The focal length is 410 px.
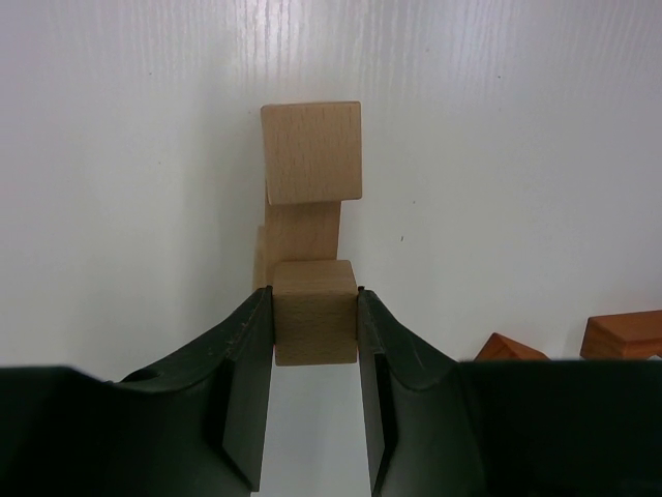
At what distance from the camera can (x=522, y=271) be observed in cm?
23.5

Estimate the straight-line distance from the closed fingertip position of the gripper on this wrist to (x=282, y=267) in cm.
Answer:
1.9

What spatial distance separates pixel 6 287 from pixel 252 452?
6.54 inches

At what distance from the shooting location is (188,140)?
7.24 inches

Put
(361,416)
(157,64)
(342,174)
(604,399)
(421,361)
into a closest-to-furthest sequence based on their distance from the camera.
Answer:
(604,399) → (421,361) → (342,174) → (157,64) → (361,416)

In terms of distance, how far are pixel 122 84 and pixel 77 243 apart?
0.256 feet

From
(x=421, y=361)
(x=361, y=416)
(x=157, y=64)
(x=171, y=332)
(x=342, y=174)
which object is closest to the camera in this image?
(x=421, y=361)

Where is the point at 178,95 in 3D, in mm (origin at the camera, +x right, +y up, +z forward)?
(-69, 67, 177)

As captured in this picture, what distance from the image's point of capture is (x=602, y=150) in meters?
0.215

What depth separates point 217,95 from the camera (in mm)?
179

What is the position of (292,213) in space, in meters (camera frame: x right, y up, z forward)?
(-0.017, 0.014, 0.157)

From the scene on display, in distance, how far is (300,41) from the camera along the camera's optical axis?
0.177 metres

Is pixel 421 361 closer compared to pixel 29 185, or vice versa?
pixel 421 361

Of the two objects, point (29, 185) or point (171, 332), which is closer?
point (29, 185)

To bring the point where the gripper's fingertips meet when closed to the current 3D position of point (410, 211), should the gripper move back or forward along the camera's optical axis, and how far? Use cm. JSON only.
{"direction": "forward", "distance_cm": 6.3}

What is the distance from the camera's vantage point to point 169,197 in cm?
19.1

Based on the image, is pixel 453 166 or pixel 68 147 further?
pixel 453 166

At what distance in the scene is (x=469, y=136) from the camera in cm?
20.2

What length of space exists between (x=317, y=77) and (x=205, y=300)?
0.407 ft

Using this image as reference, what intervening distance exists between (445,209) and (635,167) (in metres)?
0.111

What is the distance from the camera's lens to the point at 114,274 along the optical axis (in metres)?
0.200

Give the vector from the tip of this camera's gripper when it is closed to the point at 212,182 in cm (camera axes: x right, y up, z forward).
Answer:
(-5.1, 5.0, 4.3)

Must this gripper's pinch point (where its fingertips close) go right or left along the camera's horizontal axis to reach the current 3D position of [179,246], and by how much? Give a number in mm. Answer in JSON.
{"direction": "left", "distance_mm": 70}

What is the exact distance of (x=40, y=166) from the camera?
0.586 feet

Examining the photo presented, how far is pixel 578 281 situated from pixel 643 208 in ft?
0.177

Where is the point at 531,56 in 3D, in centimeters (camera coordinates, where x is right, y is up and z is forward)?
(9.4, 9.3, 19.3)

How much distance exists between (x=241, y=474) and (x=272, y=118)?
0.308 feet
